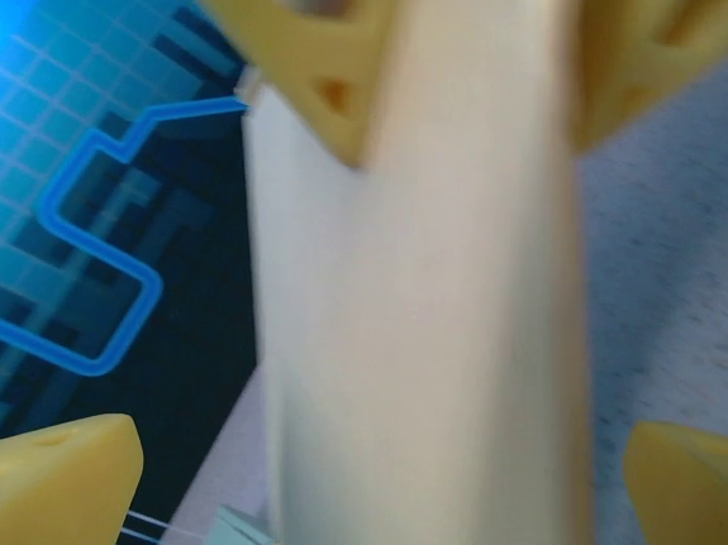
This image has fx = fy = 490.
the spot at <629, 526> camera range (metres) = 0.161
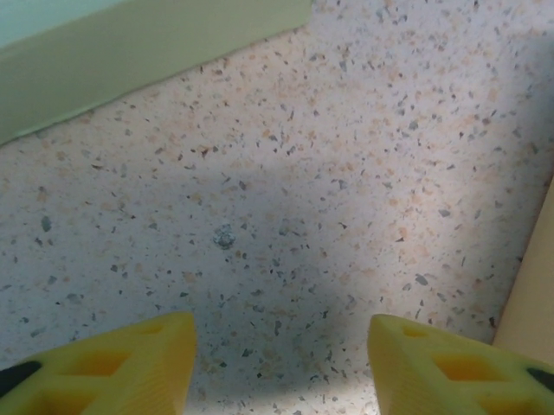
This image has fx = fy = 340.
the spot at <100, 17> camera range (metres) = 0.089
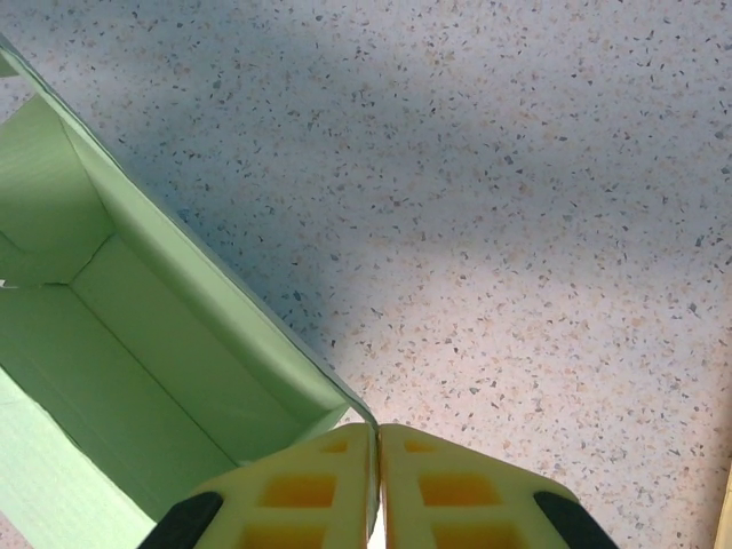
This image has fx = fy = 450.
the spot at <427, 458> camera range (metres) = 0.074
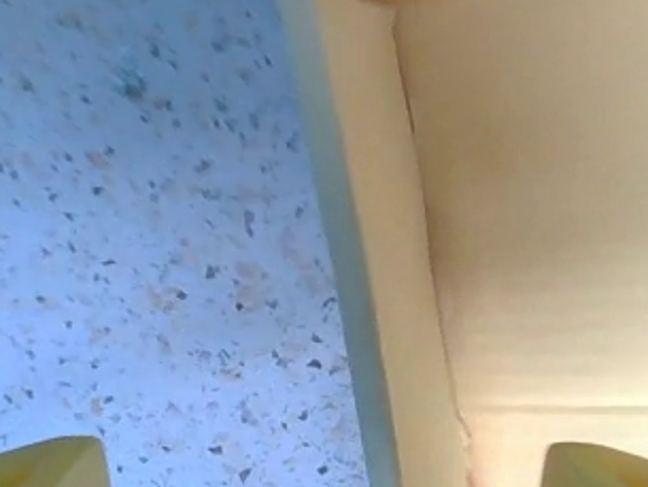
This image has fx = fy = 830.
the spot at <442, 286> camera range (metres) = 0.144
